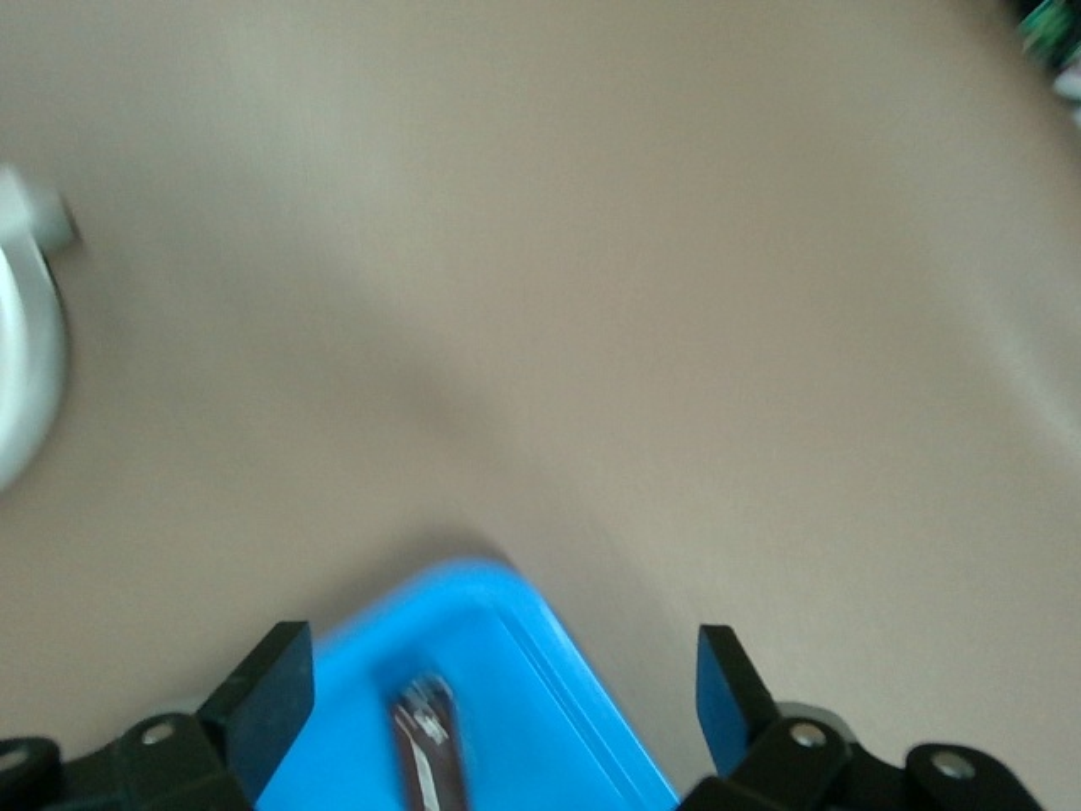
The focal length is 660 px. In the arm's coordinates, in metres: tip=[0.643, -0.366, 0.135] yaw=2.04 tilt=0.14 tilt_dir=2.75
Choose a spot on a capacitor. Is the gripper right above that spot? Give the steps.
Capacitor: pixel (426, 739)
Spot straight below the gripper: (491, 550)
Offset right in the picture ≈ -0.029 m
Offset up in the picture ≈ -0.074 m
Picture right, in the arm's axes = (cos(yaw), sin(yaw)) = (cos(2.04), sin(2.04)) = (-0.452, 0.892)
Picture up, in the arm's axes = (-sin(yaw), cos(yaw)) = (-0.892, -0.452)
Move = offset right · picture right + offset up · picture up = -0.029 · (-0.452, 0.892) + (-0.074) · (-0.892, -0.452) = (0.079, 0.008) m
Goal = tip + move = (0.643, -0.366) + (0.079, 0.008) = (0.722, -0.358) m
Length of the move = √(0.079² + 0.008²) = 0.079 m
Lined up (within 0.02 m)? 0.079 ≥ 0.02, so no
